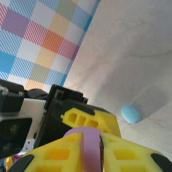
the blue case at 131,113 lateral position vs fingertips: right 112mm
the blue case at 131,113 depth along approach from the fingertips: 245mm
